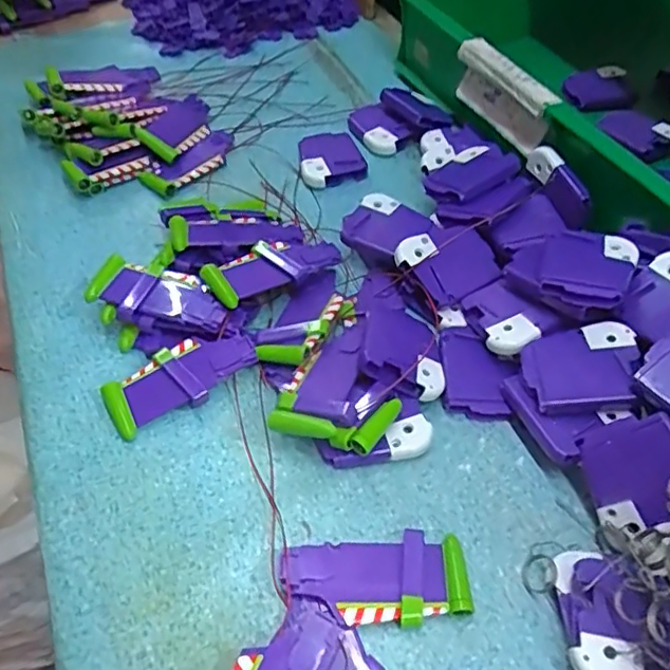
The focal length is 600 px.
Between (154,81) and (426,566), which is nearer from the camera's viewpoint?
(426,566)

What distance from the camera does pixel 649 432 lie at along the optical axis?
0.293m

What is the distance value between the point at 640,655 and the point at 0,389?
767mm

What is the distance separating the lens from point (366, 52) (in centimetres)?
62.0

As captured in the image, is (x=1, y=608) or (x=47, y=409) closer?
(x=47, y=409)

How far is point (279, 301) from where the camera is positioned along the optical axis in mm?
396

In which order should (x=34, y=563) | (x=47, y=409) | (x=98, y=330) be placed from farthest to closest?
1. (x=34, y=563)
2. (x=98, y=330)
3. (x=47, y=409)

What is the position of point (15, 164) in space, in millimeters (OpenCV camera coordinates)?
(-275, -147, 516)

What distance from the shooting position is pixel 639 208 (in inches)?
15.81

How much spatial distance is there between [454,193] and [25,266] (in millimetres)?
311

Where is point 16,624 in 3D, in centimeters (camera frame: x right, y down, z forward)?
(-34.7, 31.5, 65.4)

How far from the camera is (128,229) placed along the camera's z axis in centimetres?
45.1

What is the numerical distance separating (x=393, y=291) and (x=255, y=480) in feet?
0.502

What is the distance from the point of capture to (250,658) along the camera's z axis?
0.265m

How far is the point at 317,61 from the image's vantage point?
591 mm

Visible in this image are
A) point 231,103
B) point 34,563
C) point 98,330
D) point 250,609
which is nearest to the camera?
point 250,609

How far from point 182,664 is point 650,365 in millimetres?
270

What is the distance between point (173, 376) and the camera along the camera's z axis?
35.9cm

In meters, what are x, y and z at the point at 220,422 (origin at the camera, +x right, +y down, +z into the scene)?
(-0.067, 0.051, 0.352)

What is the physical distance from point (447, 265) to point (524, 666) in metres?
0.226

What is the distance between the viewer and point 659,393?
299 mm

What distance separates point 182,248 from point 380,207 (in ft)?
0.462

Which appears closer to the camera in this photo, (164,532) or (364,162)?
(164,532)
